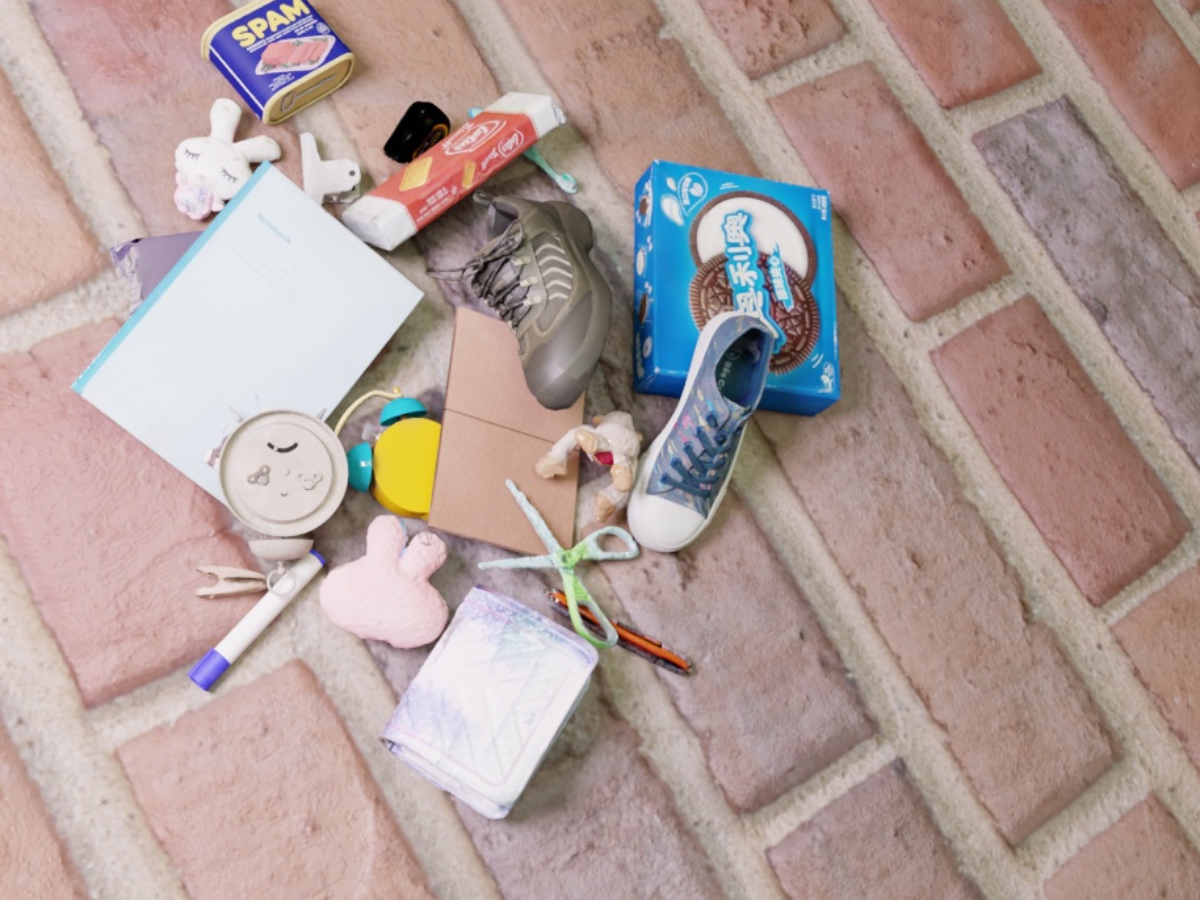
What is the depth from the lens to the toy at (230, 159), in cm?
110.6
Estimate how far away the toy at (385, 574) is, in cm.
100.5
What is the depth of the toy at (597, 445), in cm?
109.4
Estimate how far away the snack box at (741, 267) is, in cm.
119.9
